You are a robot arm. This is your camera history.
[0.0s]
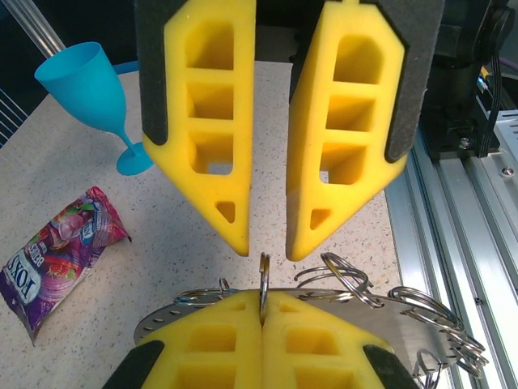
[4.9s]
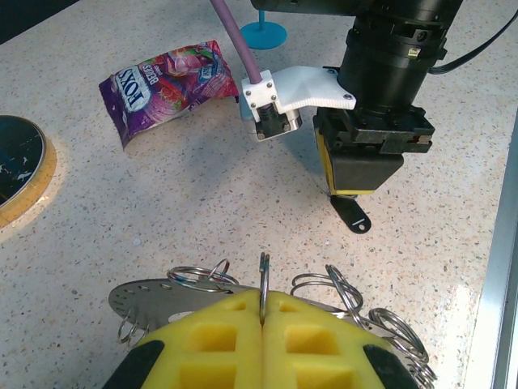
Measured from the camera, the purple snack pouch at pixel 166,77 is 35.5 cm away.
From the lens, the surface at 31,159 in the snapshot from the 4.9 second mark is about 32.3 cm away.
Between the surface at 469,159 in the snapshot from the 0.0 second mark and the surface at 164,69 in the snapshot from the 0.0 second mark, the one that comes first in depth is the surface at 164,69 in the snapshot from the 0.0 second mark.
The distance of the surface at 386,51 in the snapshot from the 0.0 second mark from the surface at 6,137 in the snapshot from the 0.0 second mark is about 79.9 cm.
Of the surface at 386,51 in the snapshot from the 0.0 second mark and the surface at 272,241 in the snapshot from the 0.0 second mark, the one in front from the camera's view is the surface at 386,51 in the snapshot from the 0.0 second mark.
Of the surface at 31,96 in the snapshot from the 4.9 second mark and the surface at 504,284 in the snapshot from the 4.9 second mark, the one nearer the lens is the surface at 504,284 in the snapshot from the 4.9 second mark.
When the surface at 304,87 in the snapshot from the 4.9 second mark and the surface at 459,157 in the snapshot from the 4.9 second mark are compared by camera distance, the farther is the surface at 459,157 in the snapshot from the 4.9 second mark.
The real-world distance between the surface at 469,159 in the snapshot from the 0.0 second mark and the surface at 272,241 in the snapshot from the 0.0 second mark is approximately 23.7 cm.
